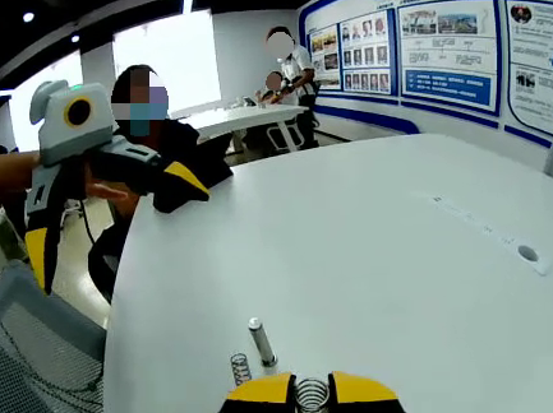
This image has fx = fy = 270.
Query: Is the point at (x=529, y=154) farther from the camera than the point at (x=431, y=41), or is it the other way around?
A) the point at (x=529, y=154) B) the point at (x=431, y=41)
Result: B) the point at (x=431, y=41)
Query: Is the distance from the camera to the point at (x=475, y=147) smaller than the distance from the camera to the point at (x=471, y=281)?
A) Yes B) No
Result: B) No
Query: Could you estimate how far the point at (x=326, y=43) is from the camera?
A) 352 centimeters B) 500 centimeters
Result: A) 352 centimeters
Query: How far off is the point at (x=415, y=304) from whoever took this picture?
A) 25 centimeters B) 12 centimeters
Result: A) 25 centimeters
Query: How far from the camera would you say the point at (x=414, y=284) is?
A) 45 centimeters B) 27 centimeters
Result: B) 27 centimeters
